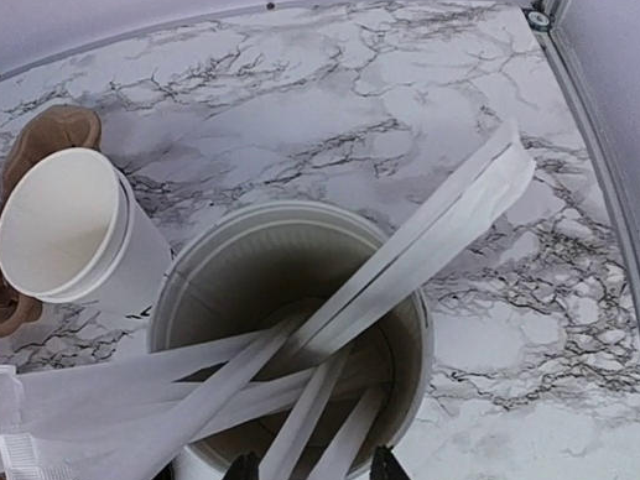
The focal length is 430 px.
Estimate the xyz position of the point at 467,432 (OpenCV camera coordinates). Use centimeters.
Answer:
(10.2, 13.1, 26.0)

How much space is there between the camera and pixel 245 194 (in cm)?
34.0

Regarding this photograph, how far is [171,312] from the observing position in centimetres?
15.8

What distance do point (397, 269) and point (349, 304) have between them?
32 mm

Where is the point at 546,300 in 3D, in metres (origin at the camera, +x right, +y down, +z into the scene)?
(0.171, 0.044, 0.290)

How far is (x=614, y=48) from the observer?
1.133 ft

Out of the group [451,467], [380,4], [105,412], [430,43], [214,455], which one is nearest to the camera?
[105,412]

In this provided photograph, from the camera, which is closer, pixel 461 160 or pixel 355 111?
pixel 461 160

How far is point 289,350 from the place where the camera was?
19.4 cm

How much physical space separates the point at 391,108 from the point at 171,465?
0.335 metres

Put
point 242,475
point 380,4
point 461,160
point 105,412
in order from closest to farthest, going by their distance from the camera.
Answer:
point 242,475 → point 105,412 → point 461,160 → point 380,4

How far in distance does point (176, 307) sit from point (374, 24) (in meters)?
0.371

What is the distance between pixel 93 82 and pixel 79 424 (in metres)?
0.432

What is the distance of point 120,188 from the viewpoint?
0.673 feet

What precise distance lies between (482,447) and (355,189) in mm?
214

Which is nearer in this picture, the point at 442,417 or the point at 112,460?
the point at 112,460

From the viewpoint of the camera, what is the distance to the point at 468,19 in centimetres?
40.4

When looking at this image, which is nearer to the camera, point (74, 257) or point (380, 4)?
point (74, 257)

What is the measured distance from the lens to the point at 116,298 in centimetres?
23.4

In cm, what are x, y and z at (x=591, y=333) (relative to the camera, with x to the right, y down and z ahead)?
(20.8, 6.9, 27.7)

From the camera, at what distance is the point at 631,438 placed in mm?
242

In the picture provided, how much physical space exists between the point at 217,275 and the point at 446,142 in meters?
0.247

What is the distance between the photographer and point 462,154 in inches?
13.40
